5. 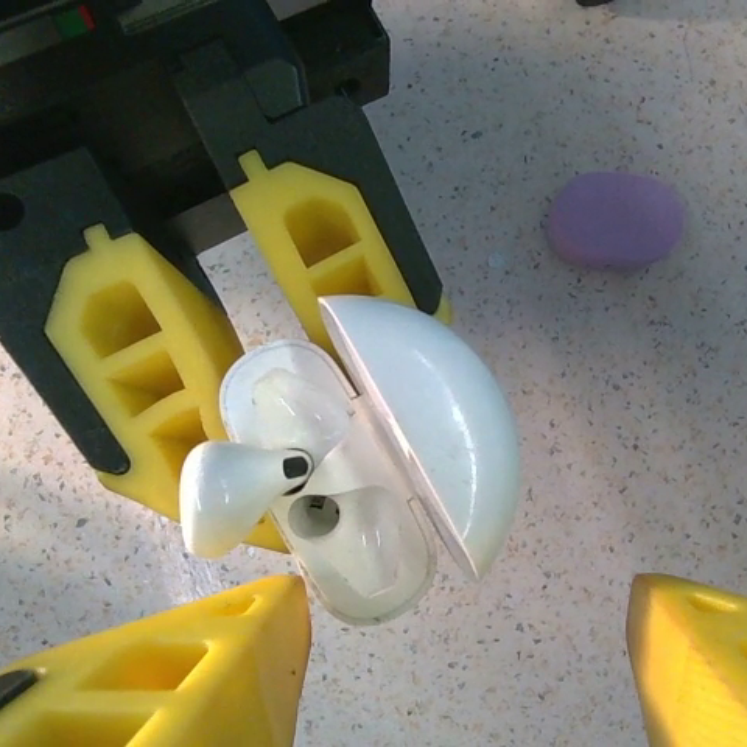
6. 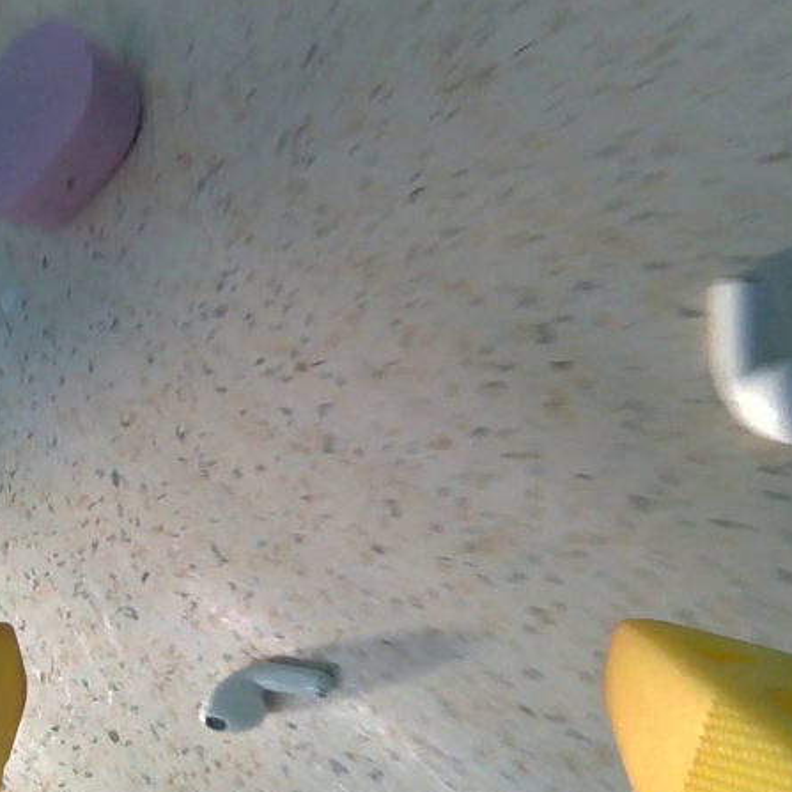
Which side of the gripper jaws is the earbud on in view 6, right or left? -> Right.
